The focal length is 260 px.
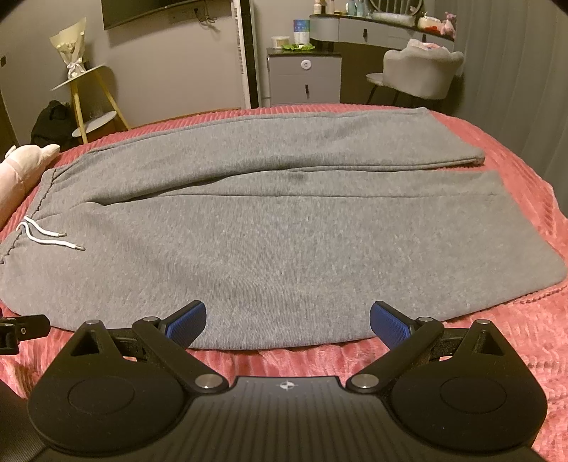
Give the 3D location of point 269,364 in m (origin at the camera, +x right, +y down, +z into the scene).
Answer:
(-0.016, 0.101, 0.200)

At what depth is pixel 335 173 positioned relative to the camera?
0.366m

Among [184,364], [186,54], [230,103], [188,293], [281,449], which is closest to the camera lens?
[281,449]

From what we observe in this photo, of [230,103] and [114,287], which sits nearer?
[114,287]

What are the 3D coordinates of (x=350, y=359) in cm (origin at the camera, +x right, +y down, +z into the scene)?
(5.0, 9.7, 19.9)

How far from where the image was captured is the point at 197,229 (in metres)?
0.309

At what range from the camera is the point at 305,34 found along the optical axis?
1283 mm

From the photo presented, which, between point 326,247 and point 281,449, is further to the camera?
point 326,247

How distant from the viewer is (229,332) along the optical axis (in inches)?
8.47

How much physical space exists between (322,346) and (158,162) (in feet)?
1.265

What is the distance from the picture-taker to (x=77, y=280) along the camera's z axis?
253 millimetres

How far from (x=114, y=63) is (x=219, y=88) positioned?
87.3cm

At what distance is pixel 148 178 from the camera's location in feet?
1.137

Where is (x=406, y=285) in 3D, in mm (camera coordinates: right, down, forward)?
(116, 44, 242)

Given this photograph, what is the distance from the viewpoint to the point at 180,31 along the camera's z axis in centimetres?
125.3

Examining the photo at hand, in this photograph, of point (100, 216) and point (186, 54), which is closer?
point (100, 216)

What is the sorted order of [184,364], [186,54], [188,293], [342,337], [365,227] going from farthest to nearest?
1. [186,54]
2. [365,227]
3. [188,293]
4. [342,337]
5. [184,364]

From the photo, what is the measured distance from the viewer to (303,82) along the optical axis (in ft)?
4.168

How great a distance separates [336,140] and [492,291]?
352 mm

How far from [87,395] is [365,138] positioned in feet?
1.659

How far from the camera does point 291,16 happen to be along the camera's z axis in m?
1.220

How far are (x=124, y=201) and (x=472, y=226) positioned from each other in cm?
50.4

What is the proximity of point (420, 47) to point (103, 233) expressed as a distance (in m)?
1.520
